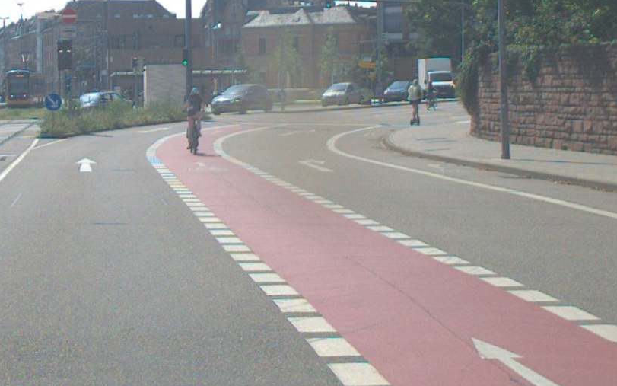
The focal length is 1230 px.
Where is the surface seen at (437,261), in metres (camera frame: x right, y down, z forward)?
(1.14, 0.57, 11.28)

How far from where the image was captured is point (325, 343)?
7737 millimetres

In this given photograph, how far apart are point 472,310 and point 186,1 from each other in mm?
50702

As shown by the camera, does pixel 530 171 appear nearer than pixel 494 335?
No

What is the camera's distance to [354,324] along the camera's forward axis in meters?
8.27

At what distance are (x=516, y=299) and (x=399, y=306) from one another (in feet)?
2.92

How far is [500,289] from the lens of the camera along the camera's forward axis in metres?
9.75

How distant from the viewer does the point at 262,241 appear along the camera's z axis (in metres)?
13.0

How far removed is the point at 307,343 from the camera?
763 cm

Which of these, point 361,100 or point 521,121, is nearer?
point 521,121

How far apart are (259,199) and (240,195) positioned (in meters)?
0.79

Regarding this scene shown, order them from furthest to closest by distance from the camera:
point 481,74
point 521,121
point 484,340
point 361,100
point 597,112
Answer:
1. point 361,100
2. point 481,74
3. point 521,121
4. point 597,112
5. point 484,340

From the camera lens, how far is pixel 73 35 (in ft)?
147

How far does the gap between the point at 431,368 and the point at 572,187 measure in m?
14.2

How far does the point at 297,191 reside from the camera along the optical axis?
63.9ft

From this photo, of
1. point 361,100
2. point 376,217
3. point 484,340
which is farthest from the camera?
point 361,100

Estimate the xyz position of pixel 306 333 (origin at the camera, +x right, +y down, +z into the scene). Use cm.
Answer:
(-2, 84, 789)

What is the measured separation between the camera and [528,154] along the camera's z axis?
28502 millimetres

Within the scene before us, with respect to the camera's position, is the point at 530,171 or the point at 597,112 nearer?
the point at 530,171

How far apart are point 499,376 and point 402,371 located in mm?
518

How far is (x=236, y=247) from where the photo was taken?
12327mm

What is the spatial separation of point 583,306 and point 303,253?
11.2 feet

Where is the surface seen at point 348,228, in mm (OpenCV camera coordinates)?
(446, 382, 14244)
